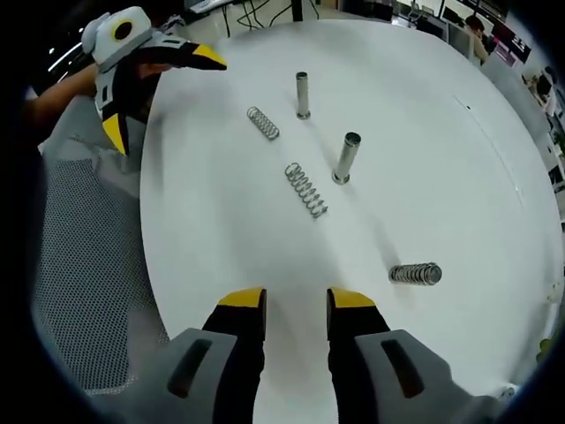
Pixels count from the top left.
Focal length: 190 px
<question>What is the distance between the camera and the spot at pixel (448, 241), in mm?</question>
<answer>I'd estimate 140 millimeters.</answer>
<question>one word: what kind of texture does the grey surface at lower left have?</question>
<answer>Mesh</answer>
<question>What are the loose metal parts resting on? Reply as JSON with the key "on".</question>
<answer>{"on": "white table"}</answer>
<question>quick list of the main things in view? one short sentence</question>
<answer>Metal springs and pins on a white table, with two yellow-tipped grippers and a grey chair.</answer>
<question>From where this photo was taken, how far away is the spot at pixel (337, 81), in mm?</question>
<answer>Depth: 220 millimeters.</answer>
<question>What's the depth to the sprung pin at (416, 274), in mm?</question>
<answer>I'd say 100 millimeters.</answer>
